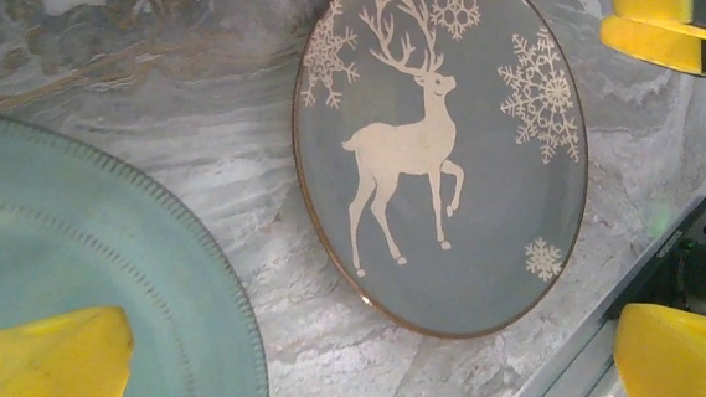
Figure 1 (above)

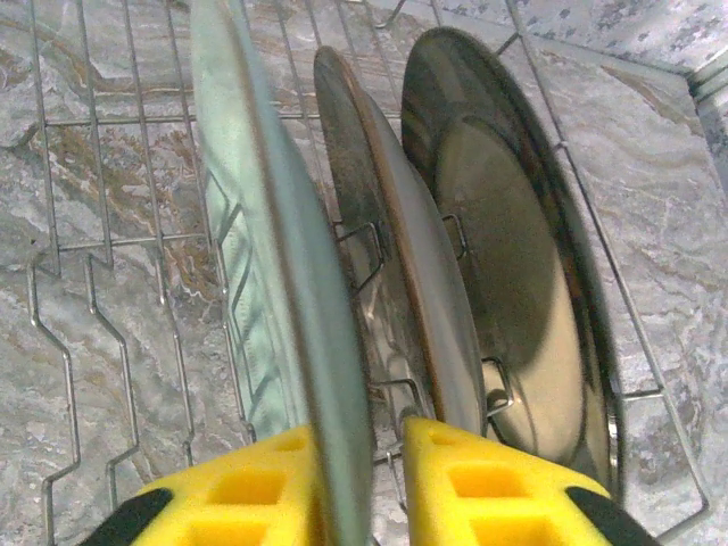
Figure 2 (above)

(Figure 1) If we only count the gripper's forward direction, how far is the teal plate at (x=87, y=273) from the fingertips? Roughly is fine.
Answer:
7 cm.
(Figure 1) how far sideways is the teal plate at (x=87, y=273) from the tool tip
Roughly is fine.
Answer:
Left 11 cm.
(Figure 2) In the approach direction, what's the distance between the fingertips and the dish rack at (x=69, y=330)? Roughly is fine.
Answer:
14 cm.
